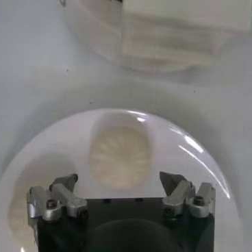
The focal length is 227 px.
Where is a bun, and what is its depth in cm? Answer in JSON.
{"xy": [120, 157], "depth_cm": 30.4}
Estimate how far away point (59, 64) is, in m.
0.330
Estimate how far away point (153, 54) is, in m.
0.200
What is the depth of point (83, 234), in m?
0.126
